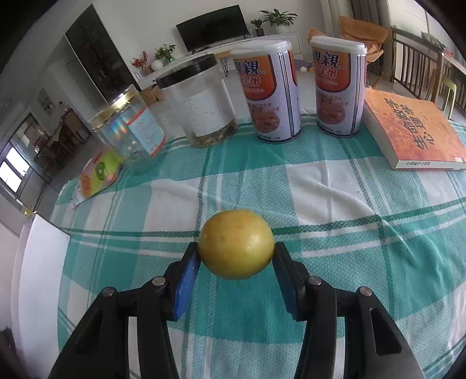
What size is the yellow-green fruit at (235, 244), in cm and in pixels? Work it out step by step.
Physical size: about 4.5 cm
Endpoints: (198, 250), (273, 239)
Size in the image = sqrt((273 - 198)^2 + (250 - 239)^2) = 76 px
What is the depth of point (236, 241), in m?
0.09
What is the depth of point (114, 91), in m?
2.07
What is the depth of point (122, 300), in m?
0.06
